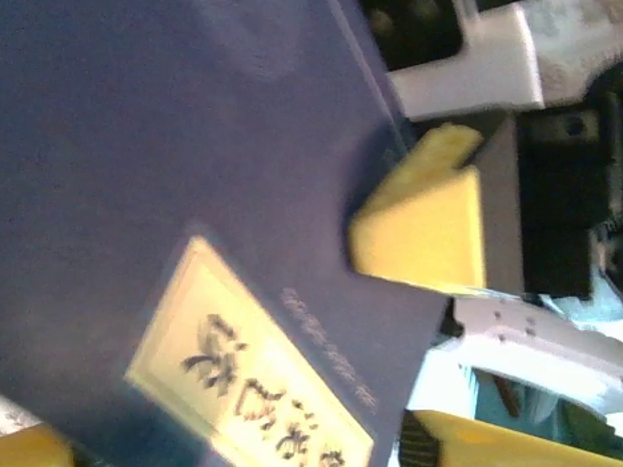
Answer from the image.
The fingertips would draw level with the cream label near (257,411) after a forward move of 1.5 centimeters.
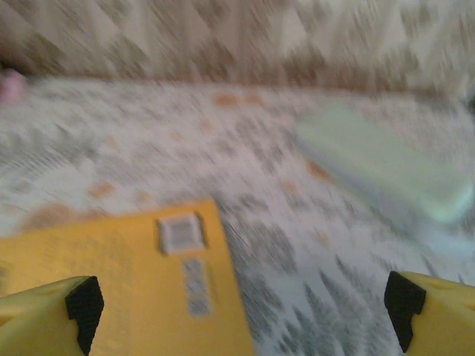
The fingertips would draw level with the white label near (181,232) after a forward move of 13.0 centimeters.
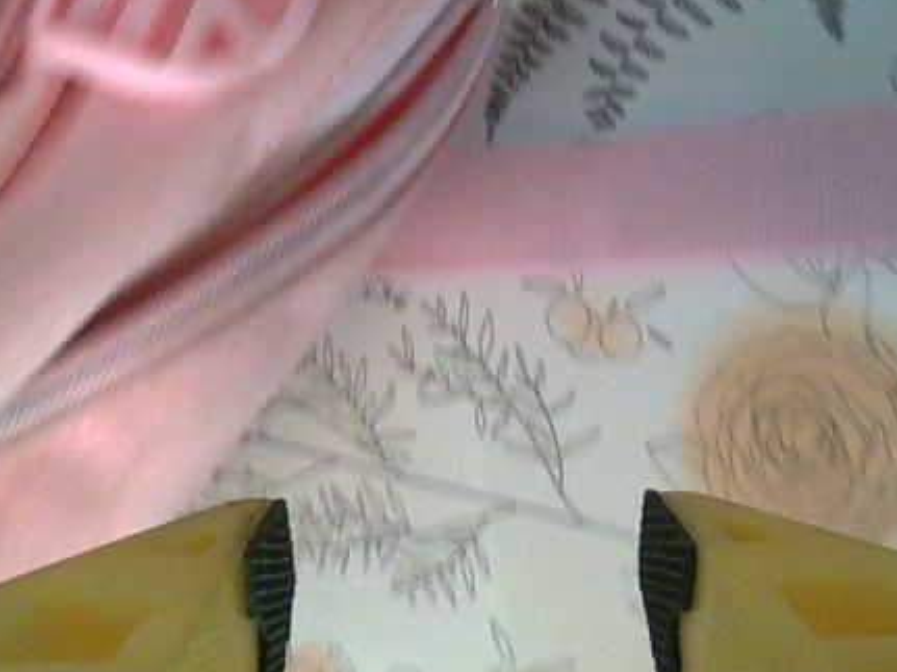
The fingertips would draw level with the bag near (34,267) after a forward move of 2.8 centimeters.
